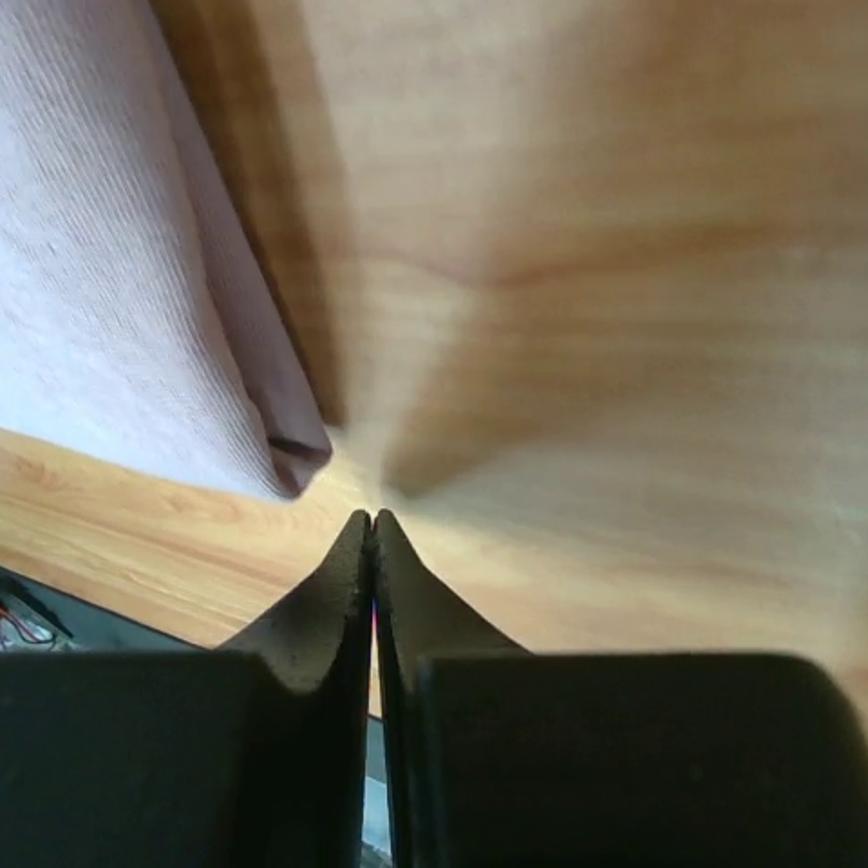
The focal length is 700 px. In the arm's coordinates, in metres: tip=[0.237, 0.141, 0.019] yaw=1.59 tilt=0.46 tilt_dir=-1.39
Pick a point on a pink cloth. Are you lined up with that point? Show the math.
Pink cloth: at (31, 261)
Going straight down, the gripper lands at: (387, 503)
Offset right in the image ≈ -0.061 m
Offset up in the image ≈ 0.054 m
Image right, in the arm's axes = (cos(yaw), sin(yaw)) = (cos(1.59), sin(1.59)) = (-0.019, 1.000)
Image up, in the arm's axes = (-sin(yaw), cos(yaw)) = (-1.000, -0.019)
Move = offset right × image right + offset up × image up = -0.061 × (-0.019, 1.000) + 0.054 × (-1.000, -0.019) = (-0.053, -0.062) m
Goal = tip + move = (0.237, 0.141) + (-0.053, -0.062) = (0.184, 0.079) m
Distance to move = √((-0.053)² + (-0.062)²) = 0.082 m
Lined up (within 0.02 m)? 0.082 ≥ 0.02, so no
